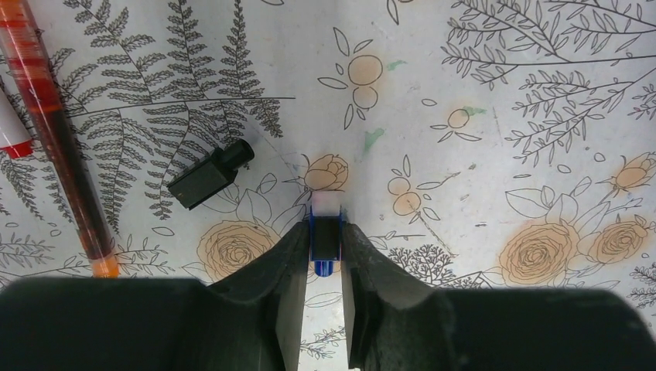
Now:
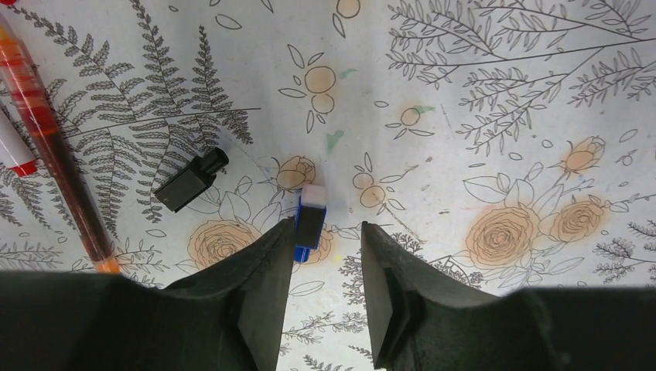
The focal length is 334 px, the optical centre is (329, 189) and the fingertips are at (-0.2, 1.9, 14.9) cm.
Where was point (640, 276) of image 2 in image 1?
out of view
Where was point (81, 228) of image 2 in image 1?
[79, 221]
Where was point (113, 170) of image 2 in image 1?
[120, 157]
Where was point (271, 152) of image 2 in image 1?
[302, 148]
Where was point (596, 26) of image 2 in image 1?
out of view
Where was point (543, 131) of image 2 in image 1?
[597, 143]
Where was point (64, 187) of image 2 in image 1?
[63, 173]
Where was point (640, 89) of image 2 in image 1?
out of view
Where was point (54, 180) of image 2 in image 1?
[52, 165]
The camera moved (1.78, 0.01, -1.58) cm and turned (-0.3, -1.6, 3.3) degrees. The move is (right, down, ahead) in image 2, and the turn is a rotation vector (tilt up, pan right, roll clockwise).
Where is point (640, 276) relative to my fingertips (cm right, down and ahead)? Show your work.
Match in image 1: out of view, so can't triangulate
Depth by eye ≈ 19.9 cm
Right of the camera ≈ 18.8 cm
Down from the camera ≈ 5.3 cm
Offset = (right, down, depth) − fingertips = (18.8, 5.3, 19.9) − (-0.2, 1.9, 14.9) = (19.0, 3.4, 5.0) cm
Would closing now pinch that exact spot? no
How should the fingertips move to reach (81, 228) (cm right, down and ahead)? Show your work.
Match in image 1: (79, 221)
Lens distortion: small
With the camera's turn undone = (79, 221) rotated by (0.3, 1.6, -3.3) degrees = (96, 232)
Parallax in x = 96 − 81 = 15 px
Pixels from centre = 96 − 329 = -233 px
Depth = (focal length × move right − pixels from centre × move ahead) / parallax = (334 × 1.78 − (-233) × (-1.58)) / 15 = (594.52 − 368.14) / 15 = 226.38 / 15 = 15.1 cm
Right of the camera ≈ -11.4 cm
Down from the camera ≈ 1.8 cm
Offset = (right, down, depth) − fingertips = (-11.4, 1.8, 15.1) − (-0.2, 1.9, 14.9) = (-11.2, -0.1, 0.2) cm
Would closing now pinch that exact spot? no
